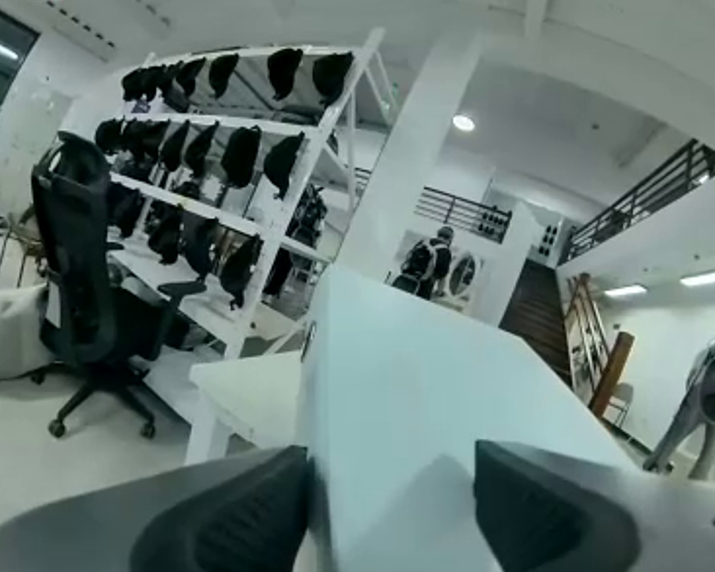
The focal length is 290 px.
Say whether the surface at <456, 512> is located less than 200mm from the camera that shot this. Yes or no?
Yes.
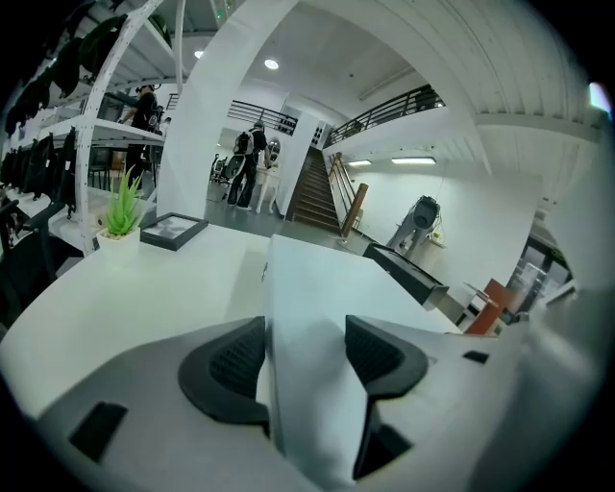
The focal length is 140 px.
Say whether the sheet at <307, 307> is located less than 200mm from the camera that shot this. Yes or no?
Yes.
